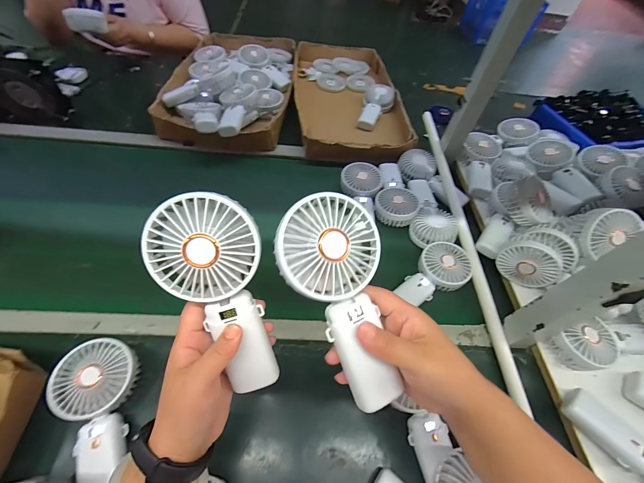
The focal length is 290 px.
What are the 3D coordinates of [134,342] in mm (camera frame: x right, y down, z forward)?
(-272, 146, 424)

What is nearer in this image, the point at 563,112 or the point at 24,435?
the point at 24,435

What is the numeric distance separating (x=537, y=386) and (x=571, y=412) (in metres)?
0.052

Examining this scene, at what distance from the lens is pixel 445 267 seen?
0.510 metres

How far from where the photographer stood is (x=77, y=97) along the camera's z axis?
736mm

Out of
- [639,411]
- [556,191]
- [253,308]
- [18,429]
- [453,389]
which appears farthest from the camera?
[556,191]

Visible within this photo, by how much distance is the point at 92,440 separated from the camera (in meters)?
0.330

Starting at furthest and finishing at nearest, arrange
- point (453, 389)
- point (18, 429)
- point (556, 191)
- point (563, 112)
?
1. point (563, 112)
2. point (556, 191)
3. point (18, 429)
4. point (453, 389)

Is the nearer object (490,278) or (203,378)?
(203,378)

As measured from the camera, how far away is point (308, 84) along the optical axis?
89.0 centimetres

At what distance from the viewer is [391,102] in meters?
0.828

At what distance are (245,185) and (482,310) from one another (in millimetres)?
584

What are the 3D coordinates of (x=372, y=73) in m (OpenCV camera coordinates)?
(0.166, -0.557, 0.970)

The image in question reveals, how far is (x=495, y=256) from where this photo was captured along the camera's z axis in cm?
51.4

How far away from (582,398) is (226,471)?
0.491m

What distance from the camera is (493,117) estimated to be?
99.7 centimetres

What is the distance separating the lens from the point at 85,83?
31.59 inches

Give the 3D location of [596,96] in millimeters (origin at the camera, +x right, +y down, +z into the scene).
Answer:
(761, -401, 812)

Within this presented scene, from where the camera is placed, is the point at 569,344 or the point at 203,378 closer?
the point at 203,378

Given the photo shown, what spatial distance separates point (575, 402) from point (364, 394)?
0.343 metres

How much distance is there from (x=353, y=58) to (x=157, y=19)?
631 millimetres

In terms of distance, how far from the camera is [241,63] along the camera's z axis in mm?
848

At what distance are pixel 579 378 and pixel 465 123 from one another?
1.626ft
